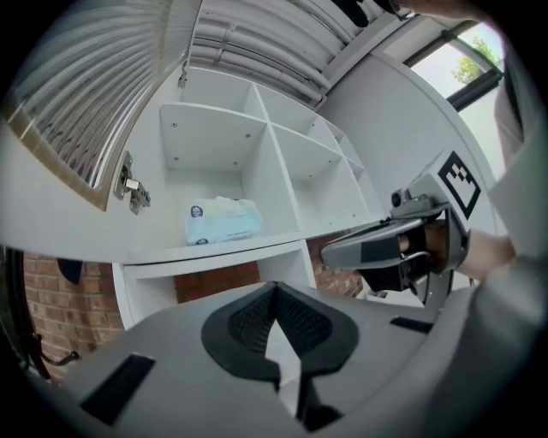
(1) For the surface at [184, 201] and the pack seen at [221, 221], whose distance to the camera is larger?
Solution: The surface at [184, 201]
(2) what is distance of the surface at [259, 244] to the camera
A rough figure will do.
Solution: 197 mm
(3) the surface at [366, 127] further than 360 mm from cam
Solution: Yes
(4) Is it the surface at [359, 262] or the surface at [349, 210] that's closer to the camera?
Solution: The surface at [359, 262]
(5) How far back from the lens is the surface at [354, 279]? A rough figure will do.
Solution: 791 mm
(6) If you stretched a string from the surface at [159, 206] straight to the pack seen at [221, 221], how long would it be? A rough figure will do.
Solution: 230 mm
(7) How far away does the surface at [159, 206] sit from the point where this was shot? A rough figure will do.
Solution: 272 mm
